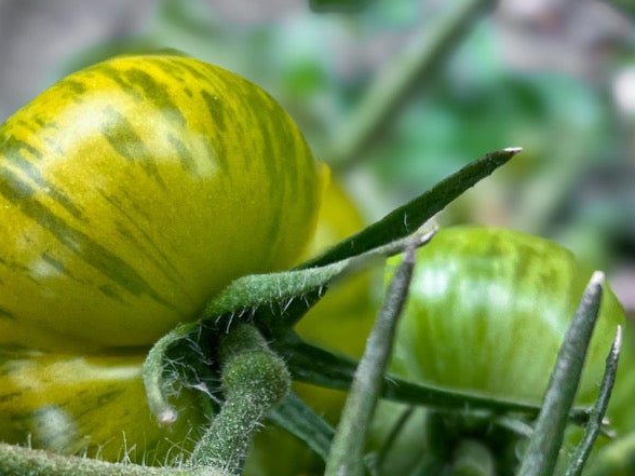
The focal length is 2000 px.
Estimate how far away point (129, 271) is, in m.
0.212
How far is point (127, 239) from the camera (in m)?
0.210
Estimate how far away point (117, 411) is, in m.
0.222
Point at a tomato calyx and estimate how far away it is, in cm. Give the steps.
Position in the image: (295, 294)
Edge pixels: (147, 393), (515, 150)
Span in the image = sqrt((515 - 147)^2 + (393 - 150)^2) = 441 px
Actual span: about 4.6 cm
Depth = focal length * actual span / span in the image = 2000 * 4.6 / 441 = 20.9 cm
